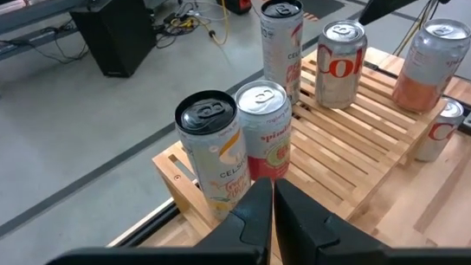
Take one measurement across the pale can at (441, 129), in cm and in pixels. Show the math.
True size ≈ 12.6 cm
Edge pixels: (425, 161), (457, 101)
Size in pixels = √((457 − 425)² + (161 − 101)²) = 68 px
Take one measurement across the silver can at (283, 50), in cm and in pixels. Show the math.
True size ≈ 5.2 cm
Edge pixels: (263, 49), (301, 51)
Size in pixels = √((301 − 263)² + (51 − 49)²) = 38 px
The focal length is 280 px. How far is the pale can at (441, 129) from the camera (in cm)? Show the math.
Depth = focal length × true size / size in pixels = 280 × 12.6 / 68 = 51.9 cm
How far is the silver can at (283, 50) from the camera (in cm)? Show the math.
Depth = focal length × true size / size in pixels = 280 × 5.2 / 38 = 38.3 cm
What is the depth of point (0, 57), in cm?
229.1
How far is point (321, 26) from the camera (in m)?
2.636
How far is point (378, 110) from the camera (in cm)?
43.7
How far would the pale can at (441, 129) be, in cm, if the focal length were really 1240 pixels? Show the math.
Depth = focal length × true size / size in pixels = 1240 × 12.6 / 68 = 229.8 cm
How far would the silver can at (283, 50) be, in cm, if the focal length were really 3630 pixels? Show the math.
Depth = focal length × true size / size in pixels = 3630 × 5.2 / 38 = 496.7 cm
